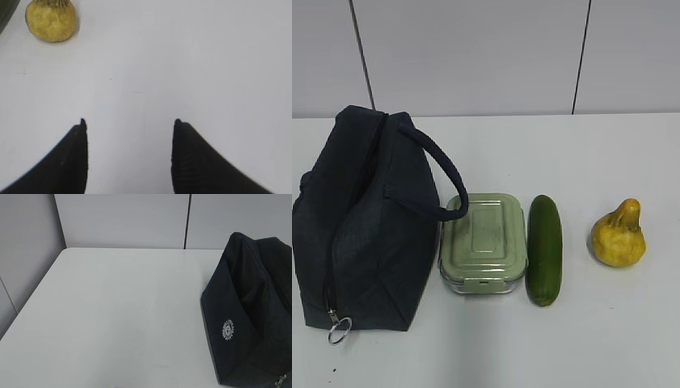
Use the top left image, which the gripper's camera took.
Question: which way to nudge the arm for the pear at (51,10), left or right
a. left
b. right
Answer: a.

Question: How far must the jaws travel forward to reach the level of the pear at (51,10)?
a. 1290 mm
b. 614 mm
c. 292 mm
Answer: c.

